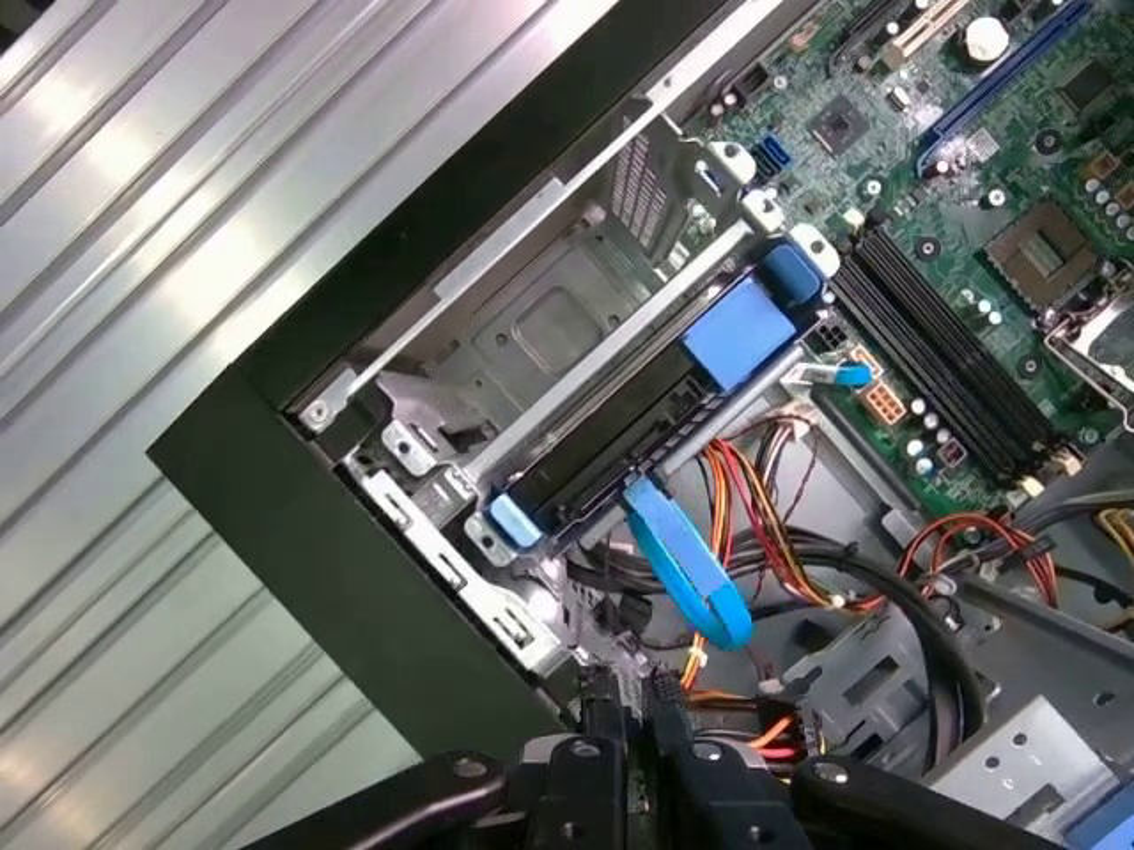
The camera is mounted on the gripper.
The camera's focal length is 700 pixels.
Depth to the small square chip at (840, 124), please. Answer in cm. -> 33.2 cm from the camera.
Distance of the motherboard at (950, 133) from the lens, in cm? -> 33.2 cm or so.
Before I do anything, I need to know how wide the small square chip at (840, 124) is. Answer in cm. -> 2.4 cm, roughly.
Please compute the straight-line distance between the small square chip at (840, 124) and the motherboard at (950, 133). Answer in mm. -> Just about 53 mm.
